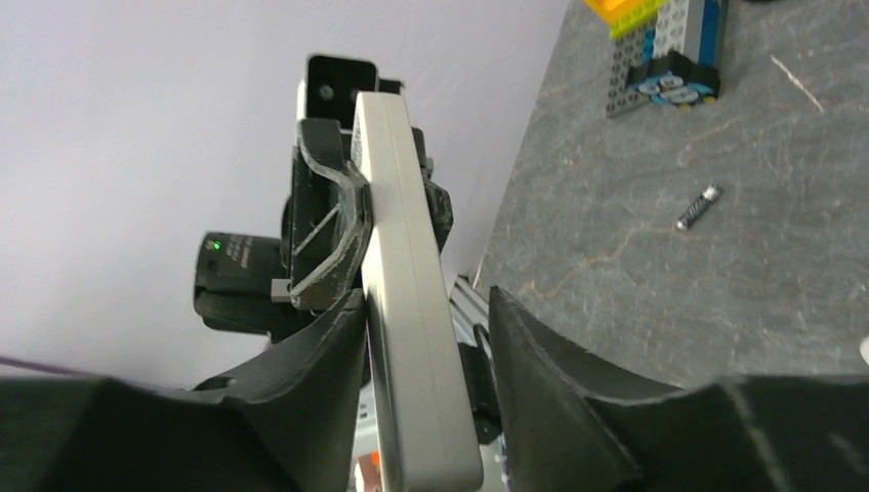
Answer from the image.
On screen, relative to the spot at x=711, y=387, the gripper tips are higher.
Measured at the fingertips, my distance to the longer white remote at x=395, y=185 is 39 mm.
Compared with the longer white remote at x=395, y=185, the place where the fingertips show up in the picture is lower.
